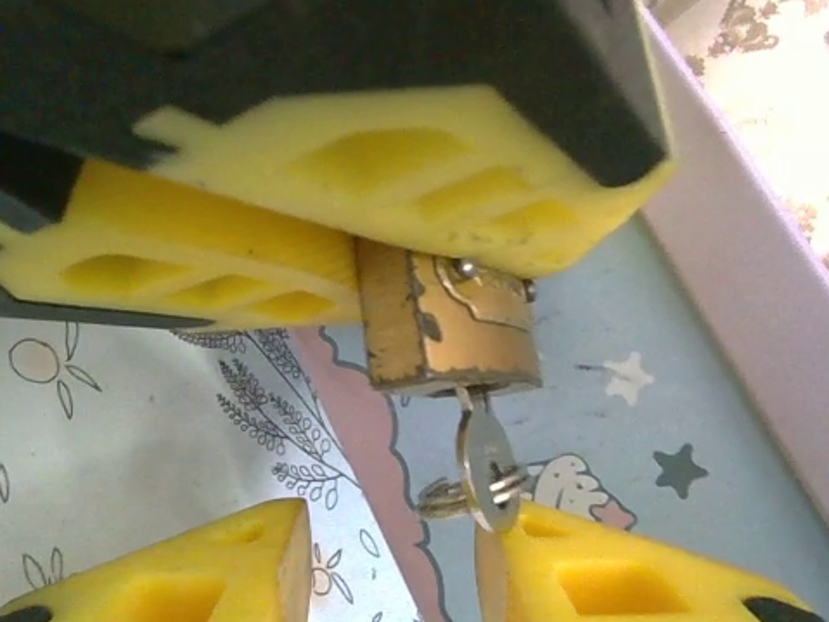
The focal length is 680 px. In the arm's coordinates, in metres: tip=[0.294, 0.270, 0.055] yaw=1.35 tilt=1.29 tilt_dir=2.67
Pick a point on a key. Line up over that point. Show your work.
Key: at (487, 466)
Spot straight below the gripper: (394, 529)
Gap right in the picture ~ -0.005 m, ignoring height (the point only appears right of the landing spot because of the viewpoint)
Gap up in the picture ~ -0.002 m
Picture right, in the arm's axes = (cos(yaw), sin(yaw)) = (cos(1.35), sin(1.35)) = (0.219, 0.976)
Picture up, in the arm's axes = (-sin(yaw), cos(yaw)) = (-0.976, 0.219)
Move = gap right * picture right + gap up * picture up = -0.005 * (0.219, 0.976) + (-0.002) * (-0.976, 0.219) = (0.001, -0.005) m
New position = tip + move = (0.294, 0.270) + (0.001, -0.005) = (0.295, 0.265) m
Distance to move = sqrt(0.001**2 + (-0.005)**2) = 0.005 m
Already lined up (within 0.02 m)? 0.005 < 0.02, so yes
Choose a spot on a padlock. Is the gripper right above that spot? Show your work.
Padlock: at (447, 321)
Spot straight below the gripper: (394, 529)
Gap right in the picture ~ -0.020 m, ignoring height (the point only appears right of the landing spot because of the viewpoint)
Gap up in the picture ~ 0.006 m
Picture right, in the arm's axes = (cos(yaw), sin(yaw)) = (cos(1.35), sin(1.35)) = (0.219, 0.976)
Picture up, in the arm's axes = (-sin(yaw), cos(yaw)) = (-0.976, 0.219)
Move = gap right * picture right + gap up * picture up = -0.020 * (0.219, 0.976) + 0.006 * (-0.976, 0.219) = (-0.010, -0.018) m
New position = tip + move = (0.294, 0.270) + (-0.010, -0.018) = (0.284, 0.252) m
Distance to move = sqrt((-0.010)**2 + (-0.018)**2) = 0.021 m
Lined up (within 0.02 m)? 0.021 >= 0.02, so no
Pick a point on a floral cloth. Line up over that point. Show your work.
Floral cloth: at (35, 428)
Spot straight below the gripper: (394, 529)
Gap right in the picture ~ -0.041 m
Gap up in the picture ~ 0.019 m
Picture right, in the arm's axes = (cos(yaw), sin(yaw)) = (cos(1.35), sin(1.35)) = (0.219, 0.976)
Picture up, in the arm's axes = (-sin(yaw), cos(yaw)) = (-0.976, 0.219)
Move = gap right * picture right + gap up * picture up = -0.041 * (0.219, 0.976) + 0.019 * (-0.976, 0.219) = (-0.028, -0.036) m
New position = tip + move = (0.294, 0.270) + (-0.028, -0.036) = (0.266, 0.234) m
Distance to move = sqrt((-0.028)**2 + (-0.036)**2) = 0.046 m
Already lined up (within 0.02 m)? 0.046 >= 0.02, so no
